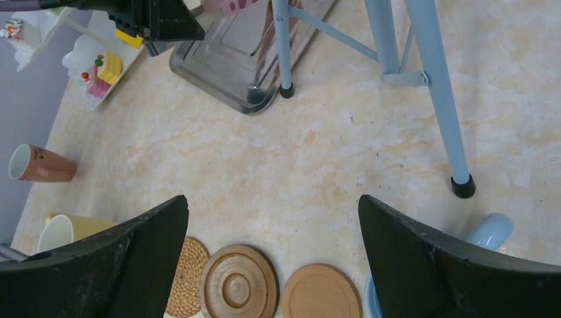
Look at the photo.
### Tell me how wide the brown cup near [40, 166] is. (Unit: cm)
6.3

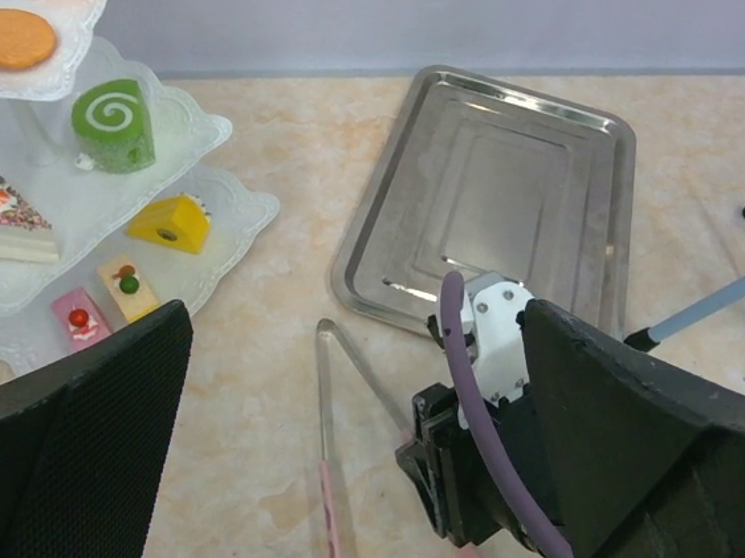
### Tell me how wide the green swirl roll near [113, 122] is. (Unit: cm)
4.8

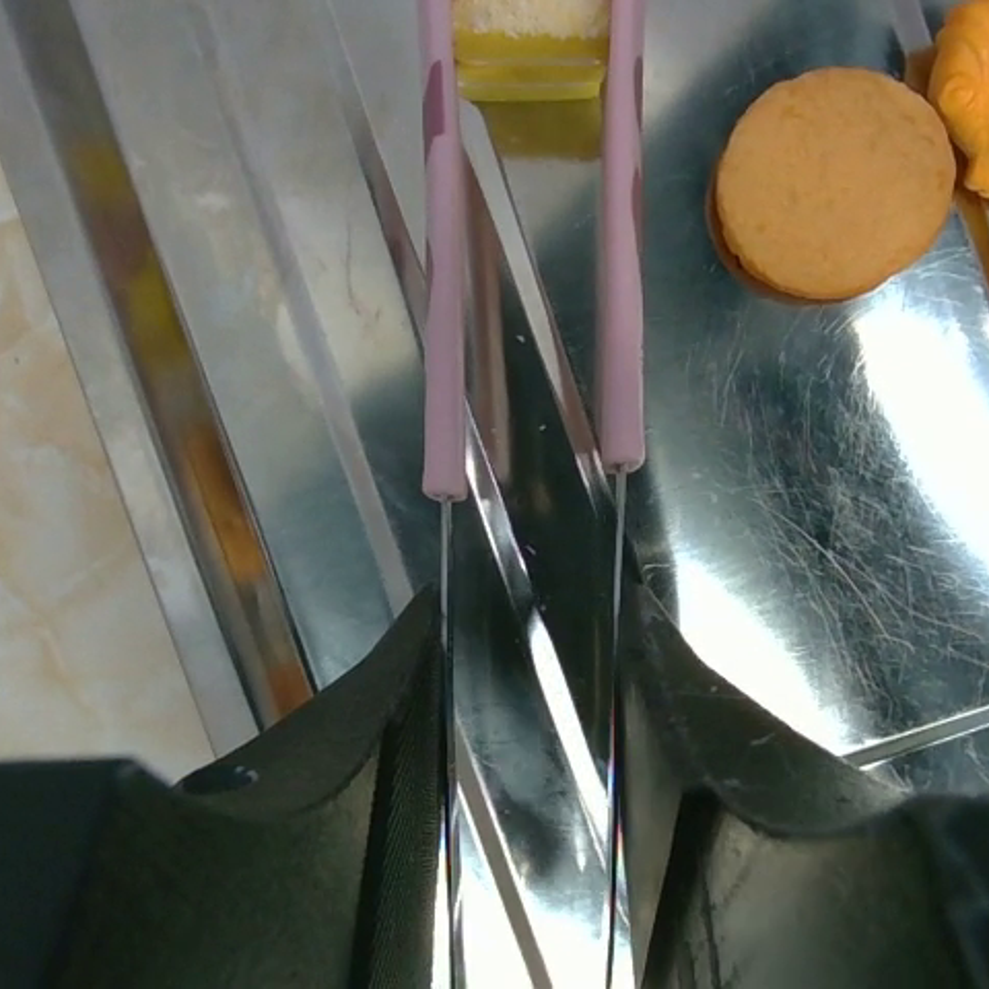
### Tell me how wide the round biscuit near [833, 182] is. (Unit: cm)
4.2

